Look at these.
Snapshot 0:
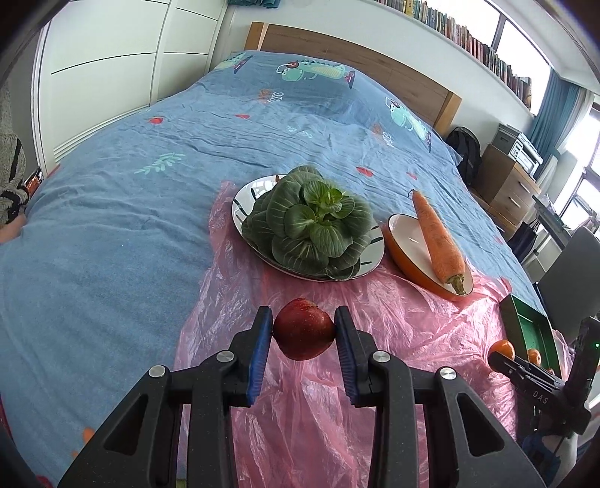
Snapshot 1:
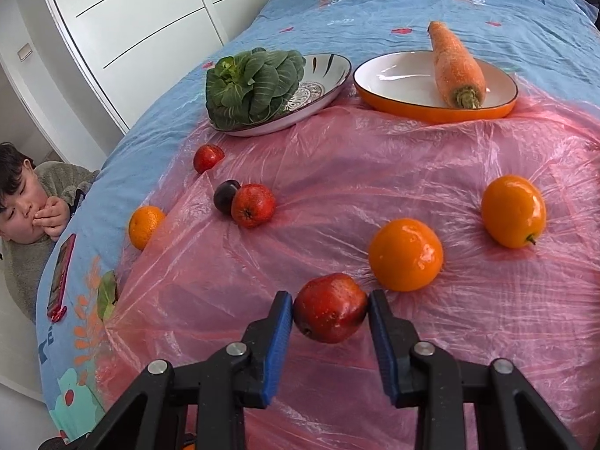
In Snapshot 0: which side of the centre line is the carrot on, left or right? right
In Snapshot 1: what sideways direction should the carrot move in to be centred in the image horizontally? left
